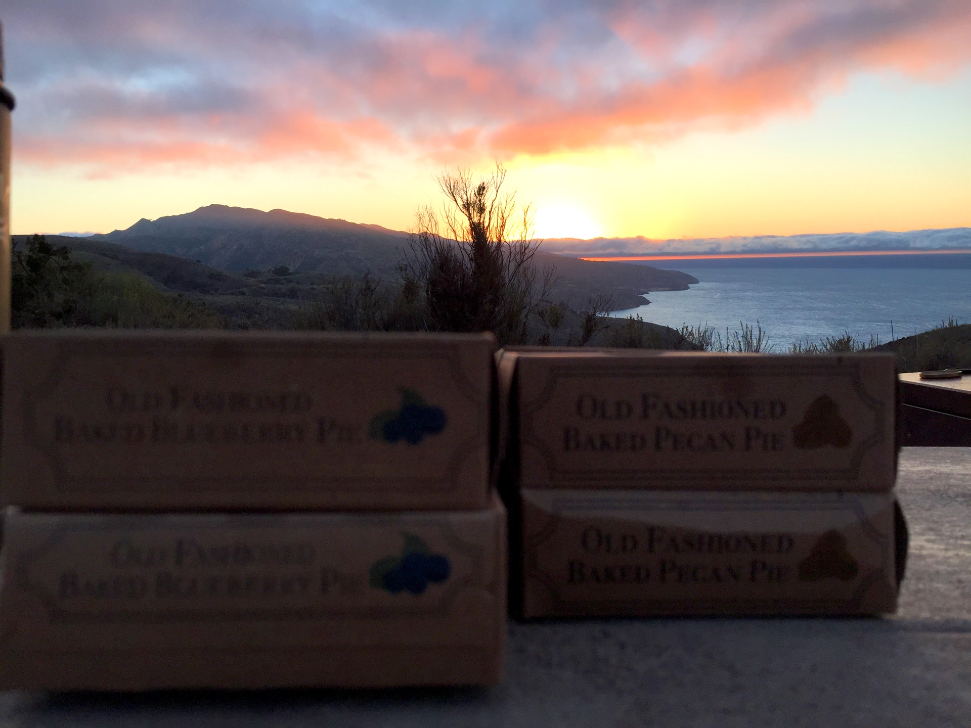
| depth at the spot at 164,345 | 0.226 m. |
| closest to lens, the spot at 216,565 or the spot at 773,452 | The spot at 216,565. |
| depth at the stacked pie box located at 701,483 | 0.260 m. |
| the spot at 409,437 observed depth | 0.227 m. |
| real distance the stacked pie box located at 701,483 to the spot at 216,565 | 0.143 m. |
